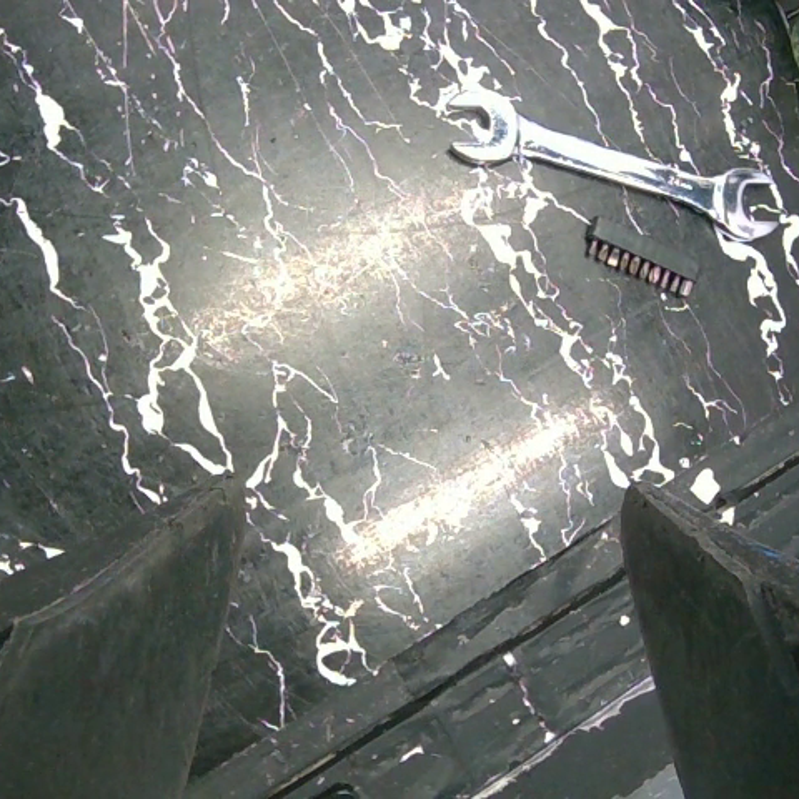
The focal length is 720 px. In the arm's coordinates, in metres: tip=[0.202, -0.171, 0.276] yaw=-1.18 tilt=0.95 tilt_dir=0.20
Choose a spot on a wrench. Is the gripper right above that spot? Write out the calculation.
Wrench: at (515, 137)
Spot straight below the gripper: (318, 458)
Offset right in the image ≈ 0.112 m
Offset up in the image ≈ 0.192 m
Image right, in the arm's axes = (cos(yaw), sin(yaw)) = (cos(-1.18), sin(-1.18)) = (0.381, -0.925)
Image up, in the arm's axes = (-sin(yaw), cos(yaw)) = (0.925, 0.381)
Move = offset right · image right + offset up · image up = 0.112 · (0.381, -0.925) + 0.192 · (0.925, 0.381) = (0.220, -0.030) m
Goal = tip + move = (0.202, -0.171) + (0.220, -0.030) = (0.422, -0.201) m
Length of the move = √(0.220² + (-0.030)²) = 0.222 m
Lined up (within 0.02 m)? 0.222 ≥ 0.02, so no
